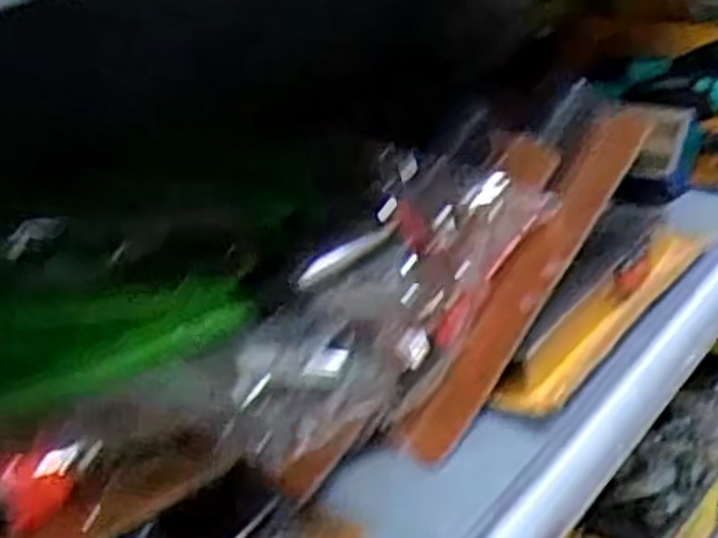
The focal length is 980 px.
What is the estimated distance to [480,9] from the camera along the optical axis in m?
0.91

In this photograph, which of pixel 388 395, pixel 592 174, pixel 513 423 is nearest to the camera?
pixel 388 395

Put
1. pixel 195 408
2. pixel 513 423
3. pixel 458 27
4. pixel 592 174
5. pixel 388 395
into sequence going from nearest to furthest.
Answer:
pixel 195 408
pixel 388 395
pixel 513 423
pixel 592 174
pixel 458 27

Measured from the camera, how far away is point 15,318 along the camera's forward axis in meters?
0.37

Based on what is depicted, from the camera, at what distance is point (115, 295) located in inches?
14.54

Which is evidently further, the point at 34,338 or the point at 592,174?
the point at 592,174

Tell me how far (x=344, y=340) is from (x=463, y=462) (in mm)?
110

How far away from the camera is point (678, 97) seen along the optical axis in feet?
2.07

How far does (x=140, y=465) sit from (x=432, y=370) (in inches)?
4.76

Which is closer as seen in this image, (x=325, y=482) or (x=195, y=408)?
(x=195, y=408)

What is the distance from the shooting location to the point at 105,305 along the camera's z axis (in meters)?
0.37

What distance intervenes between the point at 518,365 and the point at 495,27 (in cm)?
51.7

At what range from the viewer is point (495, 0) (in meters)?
0.90

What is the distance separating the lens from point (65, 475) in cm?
35.1

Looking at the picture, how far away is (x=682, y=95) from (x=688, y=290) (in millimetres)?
160

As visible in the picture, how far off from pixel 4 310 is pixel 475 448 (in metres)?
0.21

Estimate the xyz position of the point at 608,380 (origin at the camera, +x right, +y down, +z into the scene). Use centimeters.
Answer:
(12.4, 5.5, 47.9)

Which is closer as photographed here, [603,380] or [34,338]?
[34,338]

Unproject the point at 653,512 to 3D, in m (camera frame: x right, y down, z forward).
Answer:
(0.218, 0.180, 0.714)

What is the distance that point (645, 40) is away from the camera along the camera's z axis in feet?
2.68

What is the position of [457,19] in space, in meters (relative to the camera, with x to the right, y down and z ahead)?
(0.091, -0.232, 0.906)

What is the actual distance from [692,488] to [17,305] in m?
0.54

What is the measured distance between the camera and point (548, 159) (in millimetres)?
477
